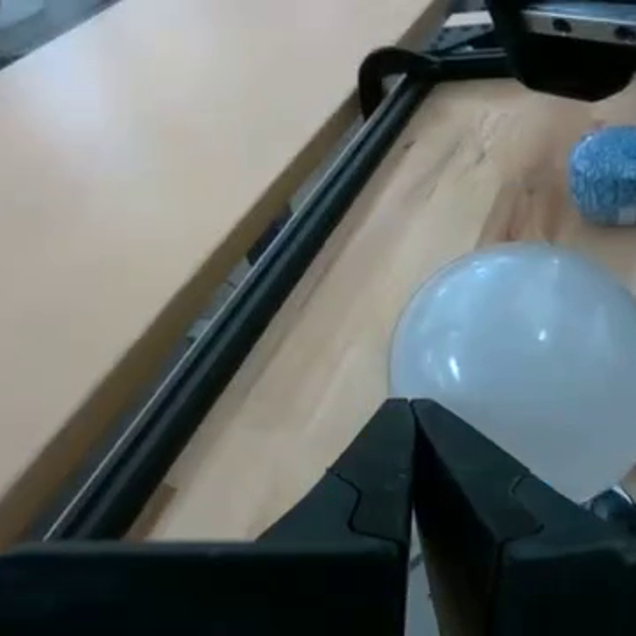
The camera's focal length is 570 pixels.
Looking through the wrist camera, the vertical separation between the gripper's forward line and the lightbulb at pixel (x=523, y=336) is 13mm up.
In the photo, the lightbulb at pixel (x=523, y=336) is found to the right of the gripper.
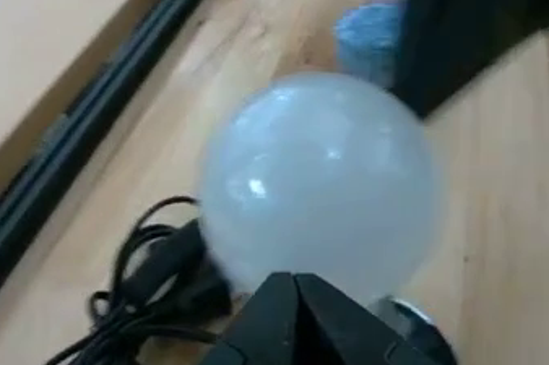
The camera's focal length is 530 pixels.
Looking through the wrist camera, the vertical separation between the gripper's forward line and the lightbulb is 19mm up.
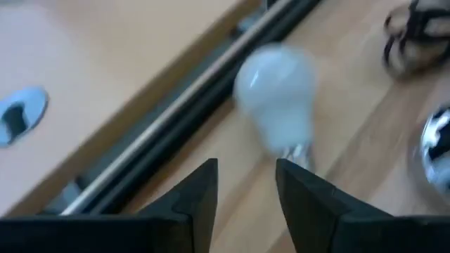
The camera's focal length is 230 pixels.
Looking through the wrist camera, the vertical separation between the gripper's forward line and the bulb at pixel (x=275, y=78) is 35mm up.
